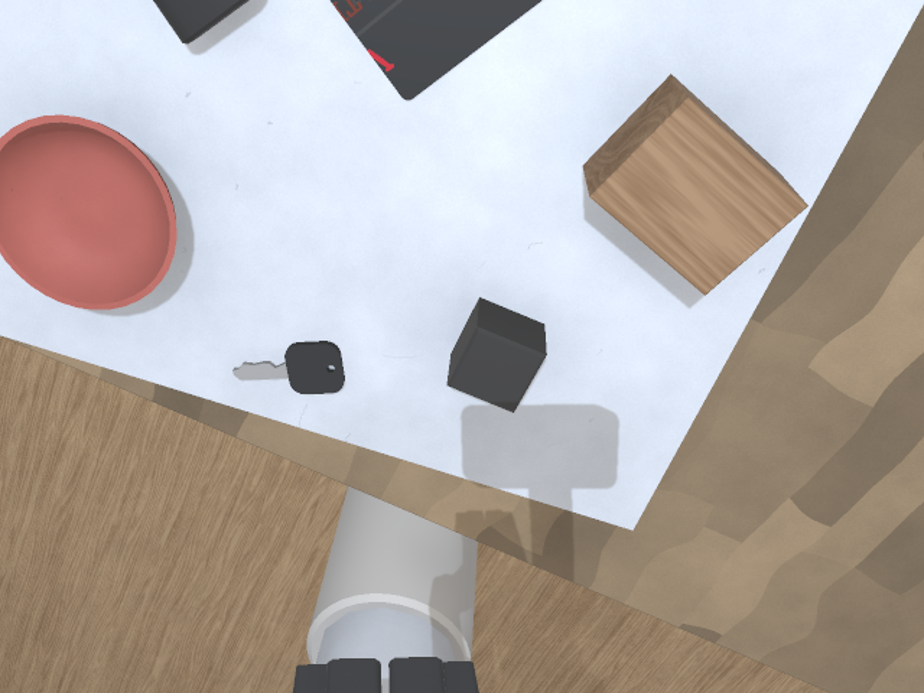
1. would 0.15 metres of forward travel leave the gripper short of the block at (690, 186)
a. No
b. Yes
b
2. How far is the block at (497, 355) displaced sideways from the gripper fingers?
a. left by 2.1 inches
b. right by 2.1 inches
b
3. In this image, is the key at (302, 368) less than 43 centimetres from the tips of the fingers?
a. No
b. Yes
b
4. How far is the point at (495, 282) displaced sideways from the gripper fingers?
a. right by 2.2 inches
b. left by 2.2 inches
a
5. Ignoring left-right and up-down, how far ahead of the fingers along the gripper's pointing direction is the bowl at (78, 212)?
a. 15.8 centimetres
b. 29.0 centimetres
b
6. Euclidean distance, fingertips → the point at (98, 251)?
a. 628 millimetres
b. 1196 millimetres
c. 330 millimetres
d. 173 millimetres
c
